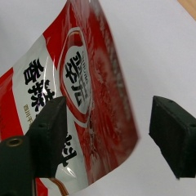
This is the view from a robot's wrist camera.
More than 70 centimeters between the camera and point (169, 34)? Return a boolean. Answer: false
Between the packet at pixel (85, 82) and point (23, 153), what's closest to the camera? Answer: point (23, 153)
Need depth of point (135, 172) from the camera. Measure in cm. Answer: 22.8 centimeters
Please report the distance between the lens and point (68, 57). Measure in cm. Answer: 15.6 centimeters
